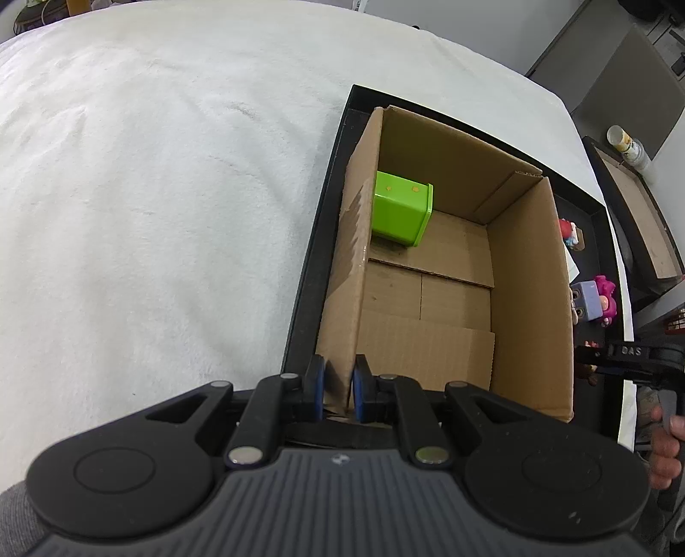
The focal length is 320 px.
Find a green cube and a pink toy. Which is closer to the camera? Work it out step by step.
Green cube: pixel (403, 204), depth ≈ 22.3 cm
Pink toy: pixel (605, 287), depth ≈ 30.7 cm
Comparison: 22.3 < 30.7
Closer: green cube
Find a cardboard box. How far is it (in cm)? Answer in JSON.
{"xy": [472, 304], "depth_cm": 26.6}
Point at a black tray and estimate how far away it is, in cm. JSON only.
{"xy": [598, 405], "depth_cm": 28.7}
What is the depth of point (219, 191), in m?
0.25
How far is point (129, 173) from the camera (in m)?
0.24
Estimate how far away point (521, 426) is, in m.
0.06
